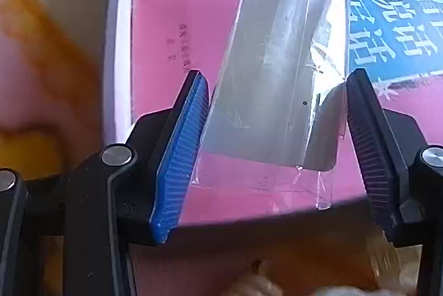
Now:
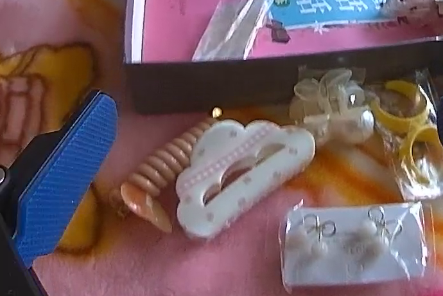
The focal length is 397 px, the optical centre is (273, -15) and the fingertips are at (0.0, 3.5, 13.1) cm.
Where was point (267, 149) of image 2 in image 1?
out of view
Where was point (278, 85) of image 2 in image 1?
[343, 213]
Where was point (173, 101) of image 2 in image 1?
[190, 242]
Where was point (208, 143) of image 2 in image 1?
out of view
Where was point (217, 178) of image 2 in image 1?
out of view
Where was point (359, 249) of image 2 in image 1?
out of view
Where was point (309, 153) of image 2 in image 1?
out of view
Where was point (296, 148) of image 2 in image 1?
out of view
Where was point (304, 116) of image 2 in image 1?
[397, 267]
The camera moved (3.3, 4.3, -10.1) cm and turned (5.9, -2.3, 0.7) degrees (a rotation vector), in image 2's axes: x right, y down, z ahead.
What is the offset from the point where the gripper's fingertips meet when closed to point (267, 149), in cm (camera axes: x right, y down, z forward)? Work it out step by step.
Match in image 1: out of view, so can't triangulate
Estimated depth: about 17.9 cm
Right of the camera: about -0.3 cm
Down from the camera: about 7.8 cm
From the fingertips = (right, down, depth) - fingertips = (-0.3, 7.8, 17.9) - (0.0, 3.5, 13.1) = (-0.3, 4.3, 4.8) cm
Is that point where the fingertips would close? no
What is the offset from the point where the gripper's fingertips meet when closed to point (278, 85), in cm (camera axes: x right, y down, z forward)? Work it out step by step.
Match in image 1: (343, 213)
Lens distortion: too large to triangulate
Estimated depth: about 21.8 cm
Right of the camera = (x - centre x) * depth / focal length = (278 - 273) * 21.8 / 397 = 0.3 cm
Down from the camera = (y - centre y) * depth / focal length = (85 - (-15)) * 21.8 / 397 = 5.5 cm
From the fingertips = (right, down, depth) - fingertips = (0.3, 5.5, 21.8) - (0.0, 3.5, 13.1) = (0.3, 2.0, 8.7) cm
Is that point where the fingertips would close? no
